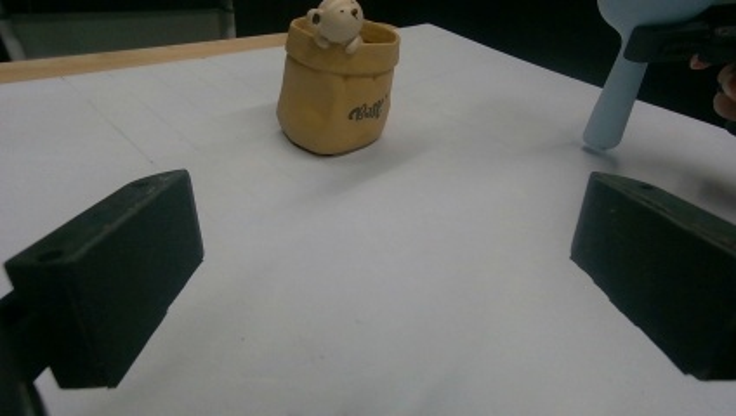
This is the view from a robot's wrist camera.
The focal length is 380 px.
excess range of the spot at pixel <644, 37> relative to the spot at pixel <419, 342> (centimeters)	8.1
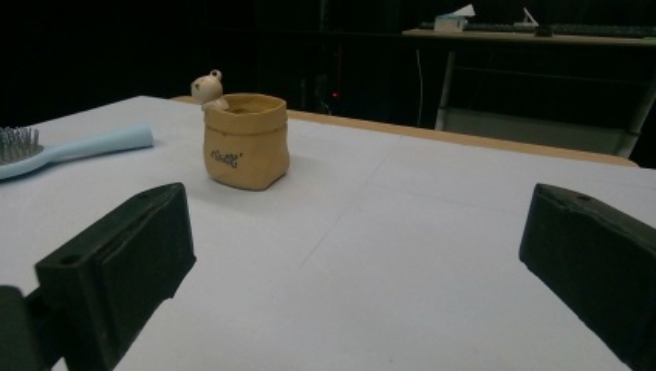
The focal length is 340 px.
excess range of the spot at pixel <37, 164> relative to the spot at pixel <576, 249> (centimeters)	27.5
